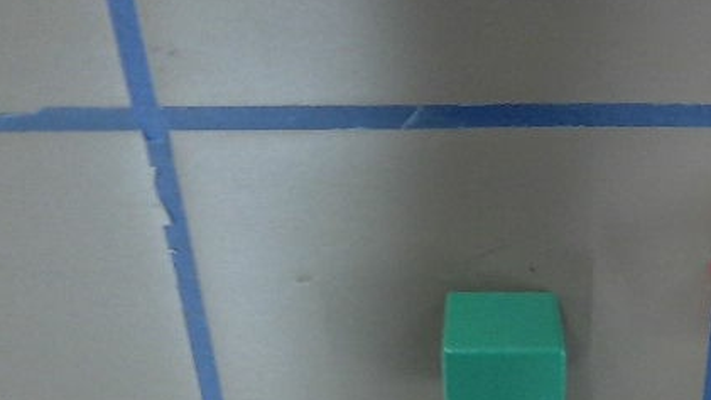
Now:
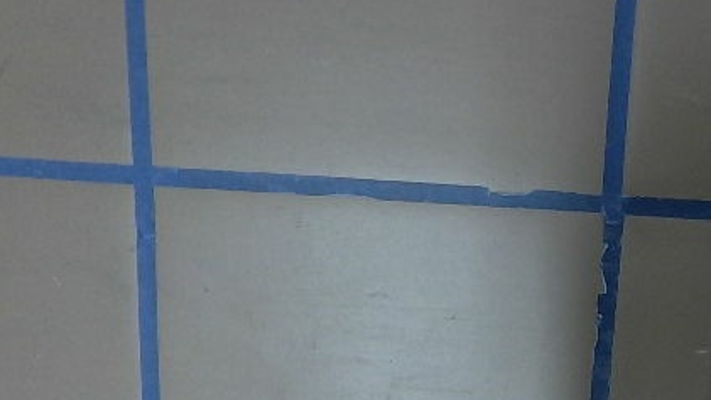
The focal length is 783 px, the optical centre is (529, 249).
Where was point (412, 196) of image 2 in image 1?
out of view
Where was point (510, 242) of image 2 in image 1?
[35, 176]
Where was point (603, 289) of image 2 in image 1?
[167, 219]
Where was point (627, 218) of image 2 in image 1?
[172, 134]
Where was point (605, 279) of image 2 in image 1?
[166, 208]
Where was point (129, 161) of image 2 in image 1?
out of view
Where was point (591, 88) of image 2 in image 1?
out of view
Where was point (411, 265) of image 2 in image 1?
out of view
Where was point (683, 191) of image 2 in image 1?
[233, 97]
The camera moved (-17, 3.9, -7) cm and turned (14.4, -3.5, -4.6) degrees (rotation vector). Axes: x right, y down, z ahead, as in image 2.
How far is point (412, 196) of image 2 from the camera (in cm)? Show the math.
In image 1: out of view, so can't triangulate
Estimated depth ≈ 39.4 cm
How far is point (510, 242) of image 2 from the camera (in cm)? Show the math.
In image 1: (35, 176)
Lens distortion: small
Without the rotation = (35, 176) rotated by (-14.4, 3.5, 4.6) degrees = (98, 336)
Shift in x = 98 − 510 = -412 px
Pixels from centre = 98 − 529 = -431 px
Depth = (focal length × move right − pixels from centre × move ahead) ÷ shift = (783 × (-17) − (-431) × (-7)) ÷ (-412) = (-13311 − 3017) ÷ (-412) = -16328 ÷ (-412) = 39.6 cm
